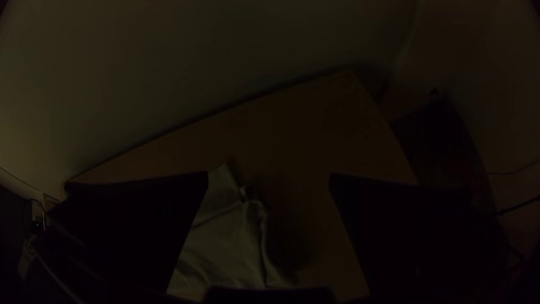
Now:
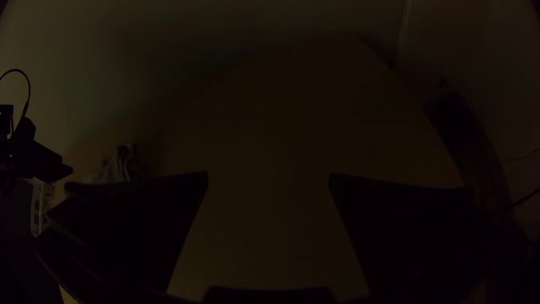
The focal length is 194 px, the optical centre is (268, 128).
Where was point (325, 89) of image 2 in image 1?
[326, 149]
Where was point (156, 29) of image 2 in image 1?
[148, 77]
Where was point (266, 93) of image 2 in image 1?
[269, 150]
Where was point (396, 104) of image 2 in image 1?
[388, 164]
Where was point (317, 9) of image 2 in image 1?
[320, 47]
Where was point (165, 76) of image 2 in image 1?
[162, 118]
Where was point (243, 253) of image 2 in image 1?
[261, 288]
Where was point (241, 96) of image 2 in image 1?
[245, 152]
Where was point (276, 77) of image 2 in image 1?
[278, 131]
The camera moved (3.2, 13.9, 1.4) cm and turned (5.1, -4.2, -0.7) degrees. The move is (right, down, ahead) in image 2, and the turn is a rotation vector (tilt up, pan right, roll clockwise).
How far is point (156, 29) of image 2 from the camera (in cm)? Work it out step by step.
Match in image 1: (148, 77)
Lens distortion: too large to triangulate
Depth ~ 32.4 cm
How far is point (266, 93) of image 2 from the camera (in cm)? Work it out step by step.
Match in image 1: (269, 150)
Lens distortion: small
Corrected for the turn = (269, 150) rotated by (-5.1, 4.2, 0.7) degrees = (283, 168)
Shift in y = 168 - 93 = 75 px
Pixels from centre = 168 - 128 = 40 px
Depth = (focal length * move down - pixels from centre * move ahead) / shift = (194 * 13.9 - 40 * 1.4) / 75 = (2696.6 - 56) / 75 = 2640.6 / 75 = 35.2 cm
